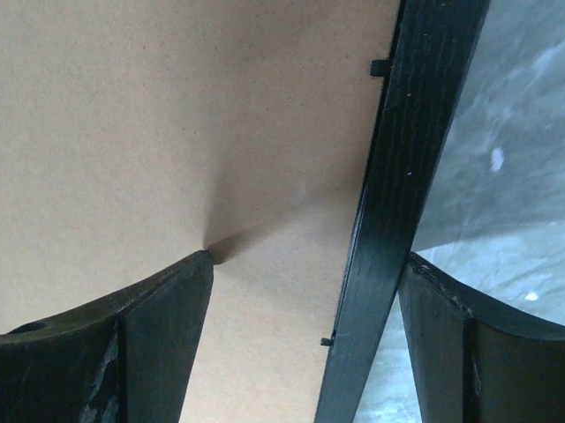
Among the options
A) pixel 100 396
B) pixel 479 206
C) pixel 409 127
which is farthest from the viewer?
pixel 479 206

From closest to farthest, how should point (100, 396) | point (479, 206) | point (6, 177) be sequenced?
point (100, 396) < point (479, 206) < point (6, 177)

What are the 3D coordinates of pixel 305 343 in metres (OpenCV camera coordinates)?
(0.011, 0.064, 0.185)

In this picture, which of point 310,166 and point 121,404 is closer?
point 121,404

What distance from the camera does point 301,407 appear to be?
0.21m

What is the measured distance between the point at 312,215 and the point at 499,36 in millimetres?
83

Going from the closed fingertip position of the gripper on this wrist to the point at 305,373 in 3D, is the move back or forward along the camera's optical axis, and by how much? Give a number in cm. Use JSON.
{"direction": "forward", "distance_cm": 4.9}

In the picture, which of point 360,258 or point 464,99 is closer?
point 464,99

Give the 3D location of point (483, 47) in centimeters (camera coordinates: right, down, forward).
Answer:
(5.8, -4.8, 10.4)

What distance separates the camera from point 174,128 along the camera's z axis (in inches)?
5.37

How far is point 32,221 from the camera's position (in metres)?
0.18

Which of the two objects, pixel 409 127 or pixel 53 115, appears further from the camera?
pixel 53 115

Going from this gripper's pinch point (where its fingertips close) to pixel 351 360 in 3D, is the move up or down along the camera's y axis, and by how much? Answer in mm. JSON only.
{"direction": "down", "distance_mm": 49}

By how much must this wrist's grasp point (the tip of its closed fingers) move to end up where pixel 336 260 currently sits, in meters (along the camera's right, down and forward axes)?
(0.013, 0.002, 0.004)

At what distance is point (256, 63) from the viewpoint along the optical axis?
11.9 cm

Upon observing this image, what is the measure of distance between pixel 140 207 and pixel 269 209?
2.09 inches

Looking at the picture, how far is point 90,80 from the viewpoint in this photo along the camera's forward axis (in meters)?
0.13

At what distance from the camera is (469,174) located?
5.00 inches

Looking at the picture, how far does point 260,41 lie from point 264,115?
0.02m

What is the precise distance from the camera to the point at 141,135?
5.53 inches

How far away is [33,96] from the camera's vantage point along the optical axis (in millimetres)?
141

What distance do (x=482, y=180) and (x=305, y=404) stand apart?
15.8 cm

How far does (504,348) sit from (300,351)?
0.460 feet

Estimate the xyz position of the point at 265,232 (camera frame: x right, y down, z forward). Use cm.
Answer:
(-0.6, 0.8, 15.3)

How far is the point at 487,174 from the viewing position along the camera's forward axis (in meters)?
0.12

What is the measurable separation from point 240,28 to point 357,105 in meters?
0.04

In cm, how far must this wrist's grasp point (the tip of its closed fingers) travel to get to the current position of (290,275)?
1.7
